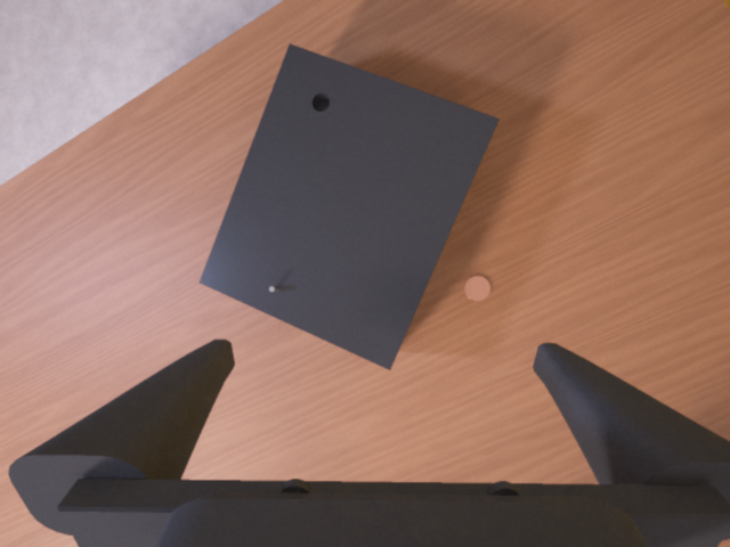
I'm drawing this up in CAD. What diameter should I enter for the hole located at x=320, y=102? around 0.014 meters
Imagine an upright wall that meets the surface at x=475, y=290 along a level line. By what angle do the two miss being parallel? around 90°
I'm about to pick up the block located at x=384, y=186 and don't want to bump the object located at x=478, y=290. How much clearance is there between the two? around 0.032 meters
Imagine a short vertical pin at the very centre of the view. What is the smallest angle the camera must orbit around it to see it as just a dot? around 8°
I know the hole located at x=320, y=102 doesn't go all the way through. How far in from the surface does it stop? around 0.010 meters
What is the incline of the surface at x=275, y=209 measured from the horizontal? around 0°
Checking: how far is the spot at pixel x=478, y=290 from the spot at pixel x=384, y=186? around 0.123 meters
